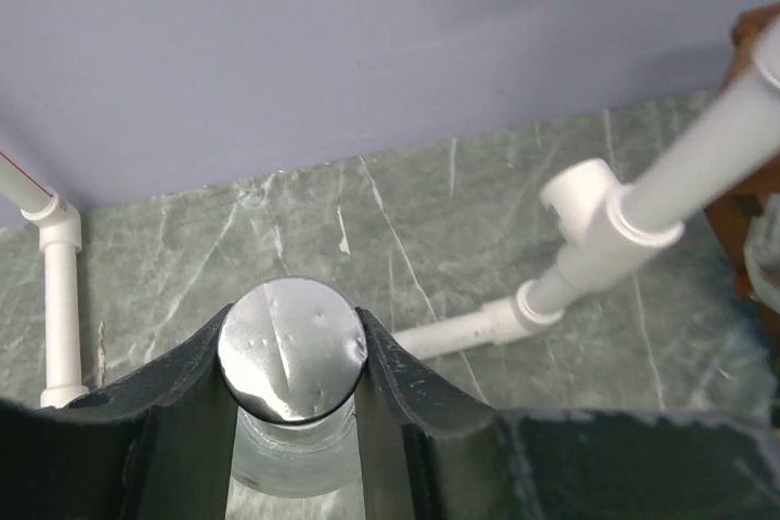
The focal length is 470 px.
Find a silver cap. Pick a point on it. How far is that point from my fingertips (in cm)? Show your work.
Where the fingertips would meet: pixel (302, 318), depth: about 14.9 cm
Silver cap: pixel (293, 349), depth: about 10.7 cm
Ahead = object depth - fingertip depth = 10.7 - 14.9 = -4.2 cm
Right of the fingertips: about 0.0 cm
Down from the fingertips: about 0.2 cm
Total distance = sqrt(ahead^2 + right^2 + down^2) = sqrt((-4.2)^2 + 0.0^2 + 0.2^2) = 4.2 cm
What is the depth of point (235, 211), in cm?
43.8
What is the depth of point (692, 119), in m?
0.44
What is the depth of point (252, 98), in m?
0.37
